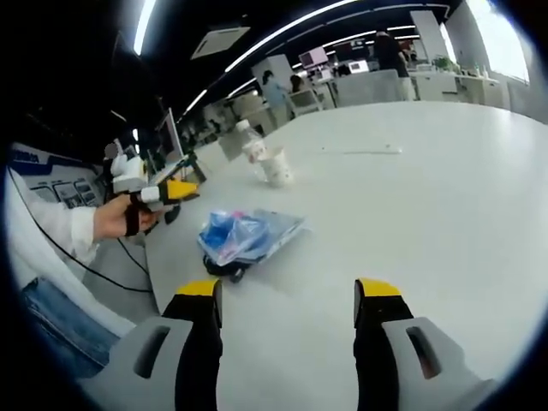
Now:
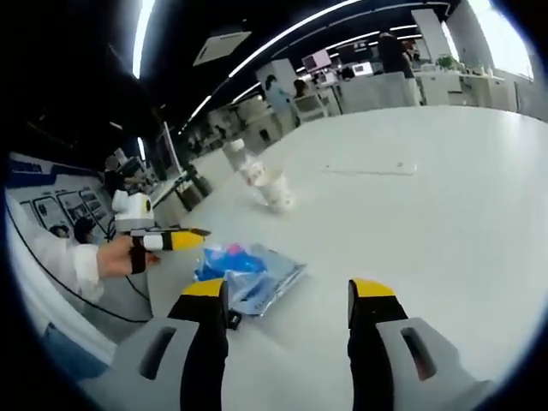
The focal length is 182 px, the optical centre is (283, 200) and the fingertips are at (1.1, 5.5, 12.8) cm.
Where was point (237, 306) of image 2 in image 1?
[242, 255]
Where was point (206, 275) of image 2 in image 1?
[212, 236]
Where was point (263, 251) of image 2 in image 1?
[265, 214]
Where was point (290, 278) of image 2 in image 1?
[292, 228]
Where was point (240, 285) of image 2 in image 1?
[246, 235]
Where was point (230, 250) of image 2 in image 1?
[234, 215]
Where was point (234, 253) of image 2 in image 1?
[238, 217]
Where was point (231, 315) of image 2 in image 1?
[235, 268]
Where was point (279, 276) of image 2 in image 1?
[281, 231]
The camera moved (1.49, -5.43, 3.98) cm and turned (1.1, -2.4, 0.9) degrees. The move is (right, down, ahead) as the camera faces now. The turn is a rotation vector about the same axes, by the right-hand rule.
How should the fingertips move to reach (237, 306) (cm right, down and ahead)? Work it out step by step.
In image 1: (242, 255)
Lens distortion: too large to triangulate
Estimated depth ≈ 20.1 cm
Right of the camera ≈ -6.0 cm
Down from the camera ≈ 13.8 cm
From the fingertips = (right, down, depth) - fingertips = (-6.0, 13.8, 20.1) - (1.1, 5.5, 12.8) = (-7.1, 8.3, 7.3) cm
Between the fingers? no
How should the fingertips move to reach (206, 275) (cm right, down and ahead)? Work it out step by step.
In image 1: (212, 236)
Lens distortion: too large to triangulate
Estimated depth ≈ 27.0 cm
Right of the camera ≈ -13.1 cm
Down from the camera ≈ 12.8 cm
From the fingertips = (right, down, depth) - fingertips = (-13.1, 12.8, 27.0) - (1.1, 5.5, 12.8) = (-14.2, 7.3, 14.2) cm
Between the fingers? no
